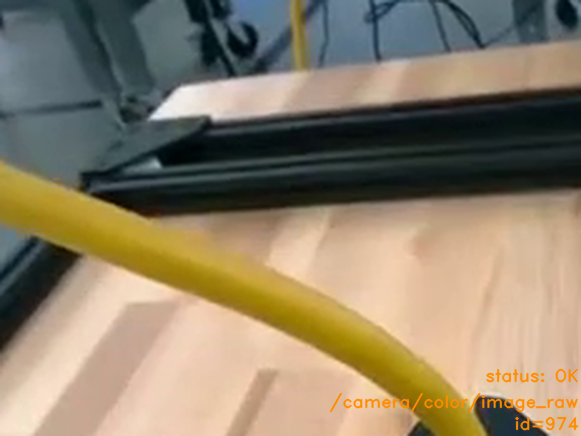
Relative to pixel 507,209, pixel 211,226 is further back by 2.5 inches.
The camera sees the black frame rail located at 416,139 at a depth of 17.2 inches.
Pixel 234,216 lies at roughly 17.5 inches from the camera.
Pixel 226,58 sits 114.4 inches from the camera.
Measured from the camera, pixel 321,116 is 18.8 inches away.
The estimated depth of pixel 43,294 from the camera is 16.9 inches.
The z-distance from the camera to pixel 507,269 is 13.4 inches.
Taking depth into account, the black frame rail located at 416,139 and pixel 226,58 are 99.8 inches apart.
